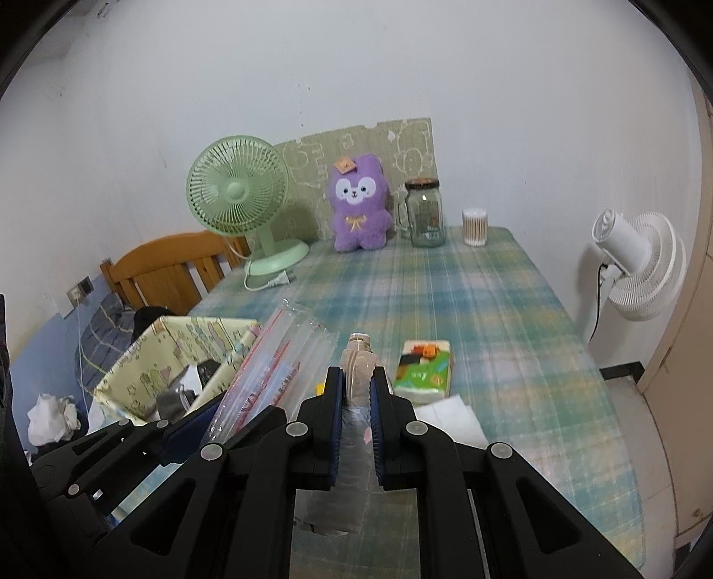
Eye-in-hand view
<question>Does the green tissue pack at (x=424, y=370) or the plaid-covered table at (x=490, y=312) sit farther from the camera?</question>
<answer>the plaid-covered table</answer>
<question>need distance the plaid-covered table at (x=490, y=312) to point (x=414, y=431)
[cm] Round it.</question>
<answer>33 centimeters</answer>
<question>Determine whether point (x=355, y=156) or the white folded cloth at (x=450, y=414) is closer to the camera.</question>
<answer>the white folded cloth at (x=450, y=414)</answer>
